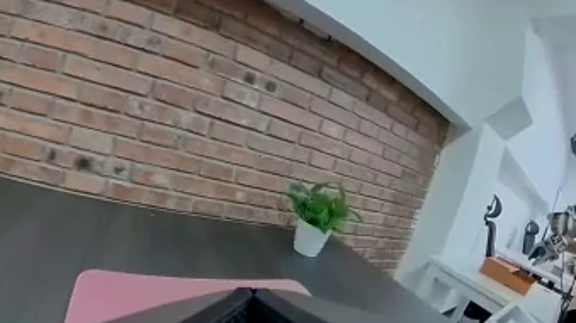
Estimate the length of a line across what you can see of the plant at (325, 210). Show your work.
Actual span: about 14.7 cm
Endpoints: (314, 184), (333, 229)
Span in pixels = sqrt((333 - 314)^2 + (229 - 184)^2) = 49 px
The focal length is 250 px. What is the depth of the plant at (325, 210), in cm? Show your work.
Distance = focal length * actual span / span in pixels = 250 * 14.7 / 49 = 75.0 cm
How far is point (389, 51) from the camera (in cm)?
74.4
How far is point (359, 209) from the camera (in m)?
1.05
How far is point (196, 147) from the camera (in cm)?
73.0
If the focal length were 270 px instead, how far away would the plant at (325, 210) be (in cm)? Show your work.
Distance = focal length * actual span / span in pixels = 270 * 14.7 / 49 = 81.0 cm
